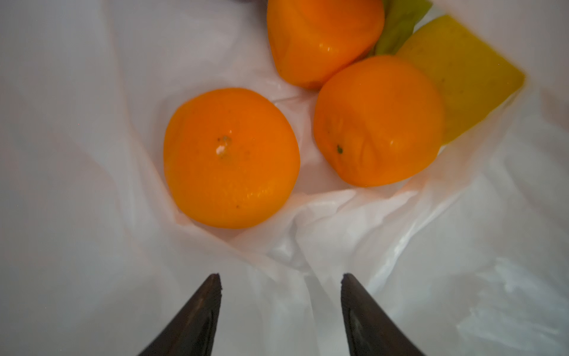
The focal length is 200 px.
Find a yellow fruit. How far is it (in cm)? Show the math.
Pixel: (475, 78)
Opposite edges: (426, 24), (487, 114)
Size in the image = √((487 - 426)² + (114 - 24)²) = 109 px
Real size ≈ 6.2 cm
Depth = focal length × real size / size in the image = 200 × 6.2 / 109 = 11.4 cm
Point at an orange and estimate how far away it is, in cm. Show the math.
Pixel: (232, 156)
Opposite edges: (164, 161), (299, 154)
Size in the image = √((299 - 164)² + (161 - 154)²) = 135 px
Real size ≈ 6.9 cm
Depth = focal length × real size / size in the image = 200 × 6.9 / 135 = 10.2 cm
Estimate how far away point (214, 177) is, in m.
0.09
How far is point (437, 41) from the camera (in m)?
0.12
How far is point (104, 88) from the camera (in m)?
0.13
